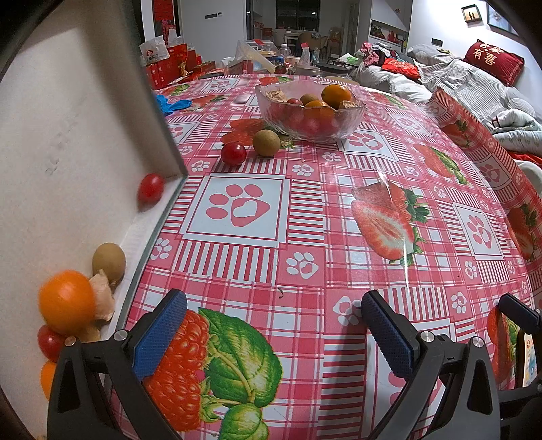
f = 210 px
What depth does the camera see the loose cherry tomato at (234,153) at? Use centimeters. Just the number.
17.2
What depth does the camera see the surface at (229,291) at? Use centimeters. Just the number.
11.6
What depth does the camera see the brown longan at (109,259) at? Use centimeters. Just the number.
10.1
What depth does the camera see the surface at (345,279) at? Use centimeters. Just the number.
12.1
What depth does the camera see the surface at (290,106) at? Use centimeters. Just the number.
17.0
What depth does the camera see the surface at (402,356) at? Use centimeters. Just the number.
6.1
